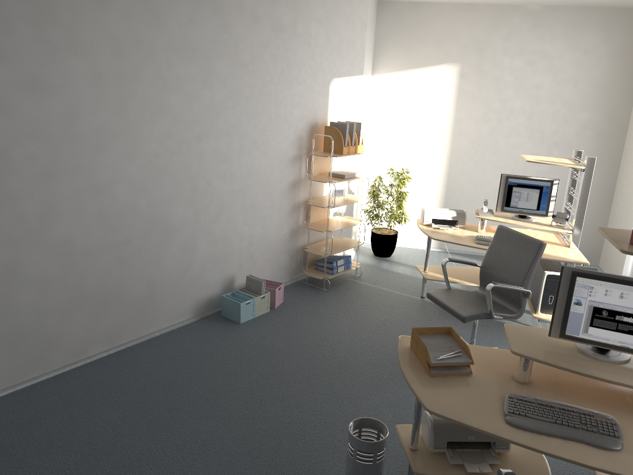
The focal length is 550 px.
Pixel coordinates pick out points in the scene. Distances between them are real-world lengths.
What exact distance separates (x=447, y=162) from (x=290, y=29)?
9.25 ft

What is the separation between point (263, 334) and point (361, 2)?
354 cm

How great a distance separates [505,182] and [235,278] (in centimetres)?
271

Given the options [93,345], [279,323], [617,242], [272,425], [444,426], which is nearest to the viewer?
[617,242]

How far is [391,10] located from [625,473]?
568cm

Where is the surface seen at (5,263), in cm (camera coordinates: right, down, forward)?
(-196, 16, 346)

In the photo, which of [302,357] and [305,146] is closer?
[302,357]

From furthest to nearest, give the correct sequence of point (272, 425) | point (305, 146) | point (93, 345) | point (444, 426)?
point (305, 146) > point (93, 345) > point (272, 425) > point (444, 426)

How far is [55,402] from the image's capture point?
140 inches

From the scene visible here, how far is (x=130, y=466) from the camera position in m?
3.04

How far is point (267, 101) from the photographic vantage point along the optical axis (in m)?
4.95

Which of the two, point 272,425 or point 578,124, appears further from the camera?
point 578,124

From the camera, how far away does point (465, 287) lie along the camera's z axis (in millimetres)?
5934

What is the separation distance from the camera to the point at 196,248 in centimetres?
467

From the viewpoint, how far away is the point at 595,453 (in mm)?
2211

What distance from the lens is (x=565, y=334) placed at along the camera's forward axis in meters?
2.70

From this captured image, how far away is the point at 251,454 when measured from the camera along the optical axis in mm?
3179

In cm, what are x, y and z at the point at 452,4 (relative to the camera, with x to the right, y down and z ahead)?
(157, -269, 635)

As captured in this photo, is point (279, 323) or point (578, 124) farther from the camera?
point (578, 124)

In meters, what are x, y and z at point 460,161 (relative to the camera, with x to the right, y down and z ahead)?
(1.79, -0.95, 6.80)

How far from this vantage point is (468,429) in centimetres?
285

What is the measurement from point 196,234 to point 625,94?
5.05 metres

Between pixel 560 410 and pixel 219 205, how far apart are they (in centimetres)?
319
